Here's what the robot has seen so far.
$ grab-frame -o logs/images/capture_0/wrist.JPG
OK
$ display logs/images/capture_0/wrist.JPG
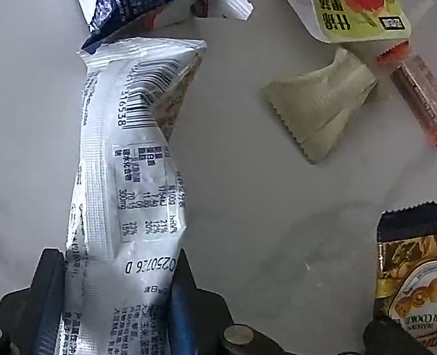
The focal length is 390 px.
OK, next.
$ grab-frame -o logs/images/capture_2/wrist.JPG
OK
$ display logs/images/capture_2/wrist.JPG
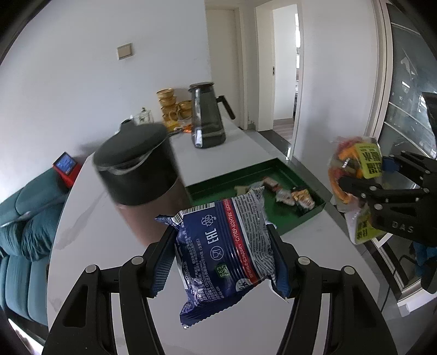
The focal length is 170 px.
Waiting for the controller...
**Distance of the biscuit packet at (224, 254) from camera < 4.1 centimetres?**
Nope.

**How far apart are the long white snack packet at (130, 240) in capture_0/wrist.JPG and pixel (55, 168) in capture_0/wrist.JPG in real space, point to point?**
The distance is about 4.5 centimetres.

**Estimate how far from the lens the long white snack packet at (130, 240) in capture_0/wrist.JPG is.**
The camera is 10.5 centimetres from the long white snack packet at (130, 240) in capture_0/wrist.JPG.

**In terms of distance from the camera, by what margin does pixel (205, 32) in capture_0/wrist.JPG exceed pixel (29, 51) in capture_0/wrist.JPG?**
Approximately 3.2 centimetres.

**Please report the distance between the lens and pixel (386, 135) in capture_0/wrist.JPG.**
Pixel (386, 135) in capture_0/wrist.JPG sits about 19.1 centimetres away.

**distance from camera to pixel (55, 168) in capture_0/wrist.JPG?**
12.8 centimetres, roughly.

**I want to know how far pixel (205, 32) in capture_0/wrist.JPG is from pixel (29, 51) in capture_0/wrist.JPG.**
Looks like 7.9 centimetres.

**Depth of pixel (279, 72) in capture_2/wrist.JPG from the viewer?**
Pixel (279, 72) in capture_2/wrist.JPG sits about 200.9 centimetres away.

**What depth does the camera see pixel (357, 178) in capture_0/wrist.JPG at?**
Estimated at 17.5 centimetres.

